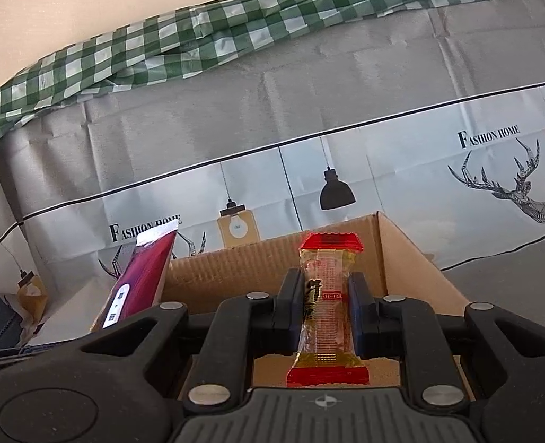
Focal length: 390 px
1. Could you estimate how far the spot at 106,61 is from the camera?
0.598 m
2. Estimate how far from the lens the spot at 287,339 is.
0.095 m
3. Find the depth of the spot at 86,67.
0.602 m
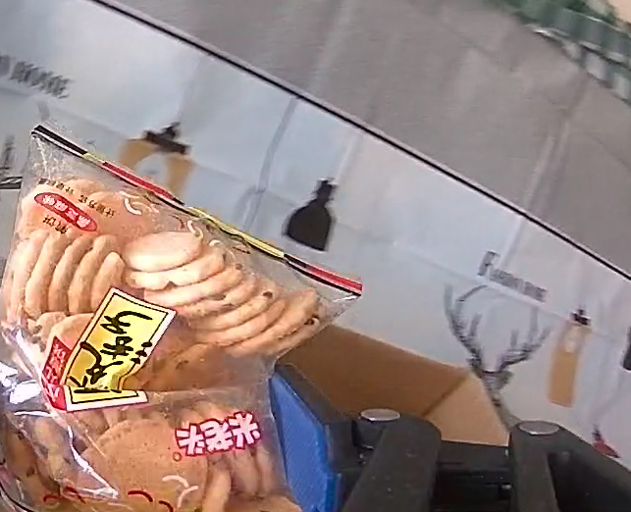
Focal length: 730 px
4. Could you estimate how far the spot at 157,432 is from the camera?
0.124 m
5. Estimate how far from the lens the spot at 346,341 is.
0.430 m
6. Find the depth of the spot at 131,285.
0.133 m
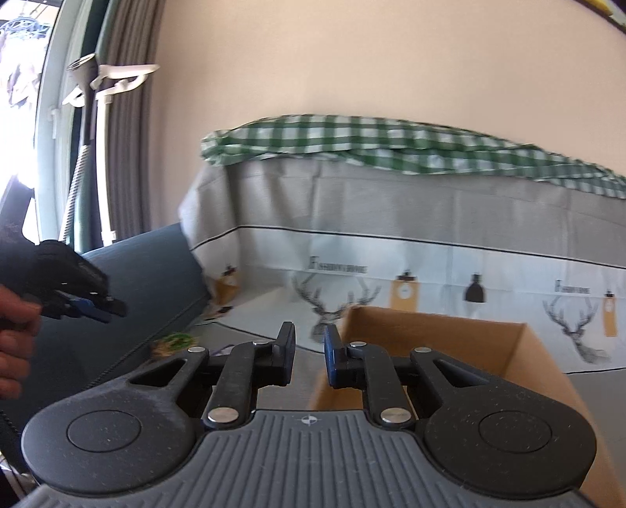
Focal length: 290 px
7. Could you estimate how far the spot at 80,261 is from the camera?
0.187 m
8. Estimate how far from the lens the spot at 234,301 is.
0.647 m
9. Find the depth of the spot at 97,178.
0.657 m
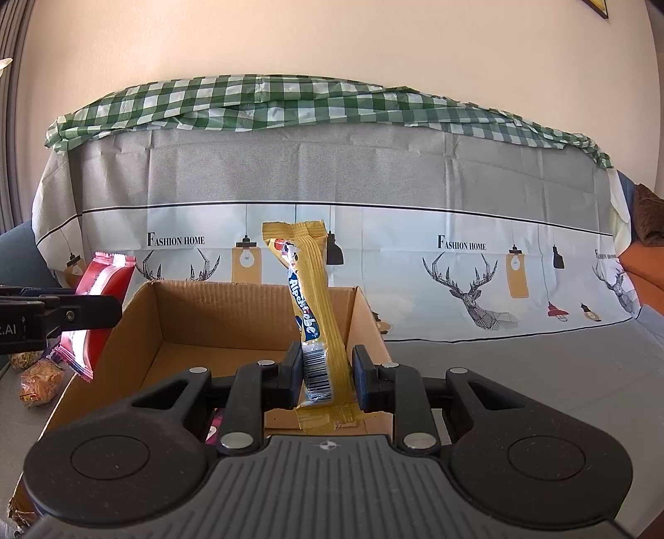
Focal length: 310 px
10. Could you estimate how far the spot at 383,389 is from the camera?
0.091 m
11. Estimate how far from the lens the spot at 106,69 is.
0.544 m
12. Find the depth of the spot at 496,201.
0.645 m
